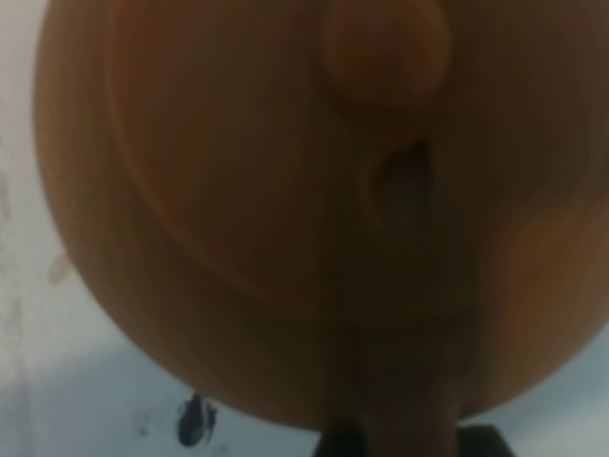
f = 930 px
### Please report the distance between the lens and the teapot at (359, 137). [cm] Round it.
14 centimetres

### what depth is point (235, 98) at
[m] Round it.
0.14 metres

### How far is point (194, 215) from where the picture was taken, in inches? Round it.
5 inches

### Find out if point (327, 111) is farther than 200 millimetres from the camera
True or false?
false

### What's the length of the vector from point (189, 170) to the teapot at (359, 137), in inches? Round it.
1 inch

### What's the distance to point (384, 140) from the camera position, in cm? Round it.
14 centimetres

